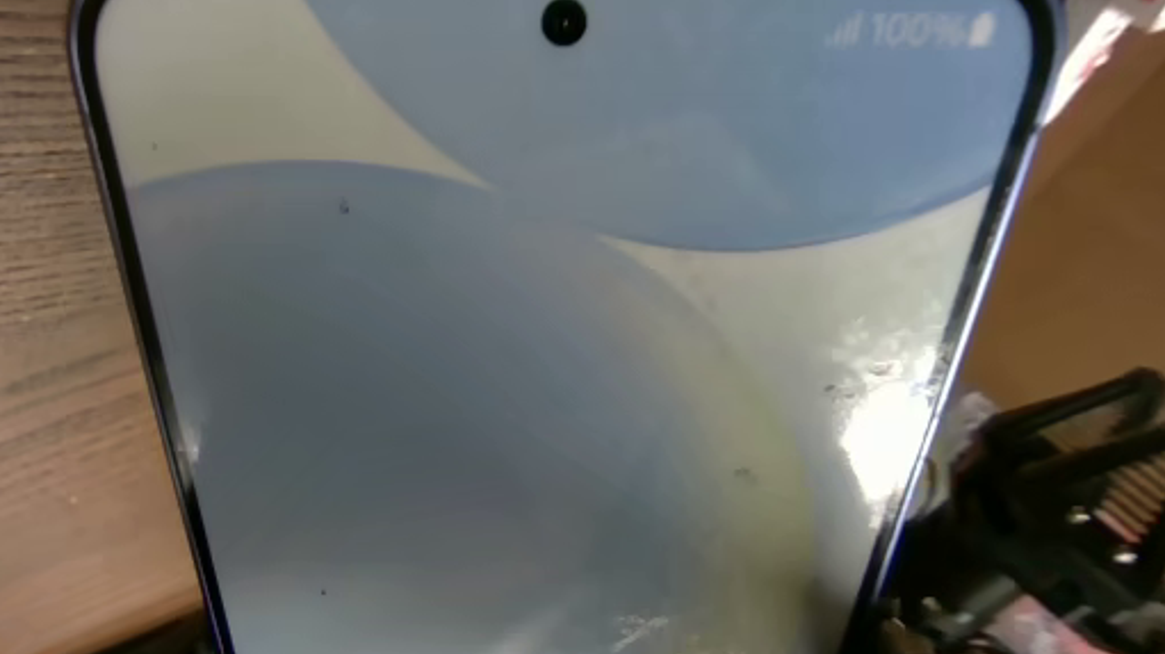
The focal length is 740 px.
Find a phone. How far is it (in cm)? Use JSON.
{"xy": [557, 226], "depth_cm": 6.2}
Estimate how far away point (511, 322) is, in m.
0.066
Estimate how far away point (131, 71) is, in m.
0.057
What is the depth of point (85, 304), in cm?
18.6
